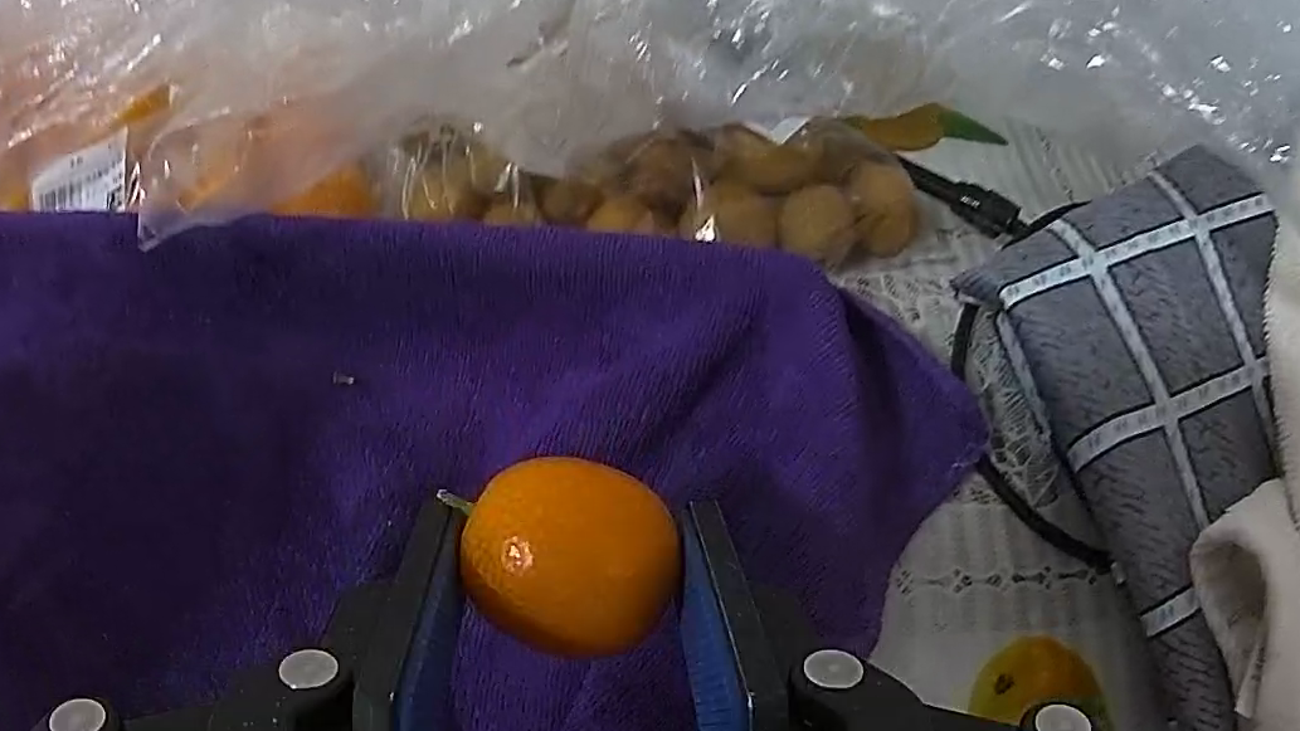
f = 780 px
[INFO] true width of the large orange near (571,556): 0.031 m
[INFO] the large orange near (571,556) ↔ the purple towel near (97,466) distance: 0.160 m
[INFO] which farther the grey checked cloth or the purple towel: The purple towel
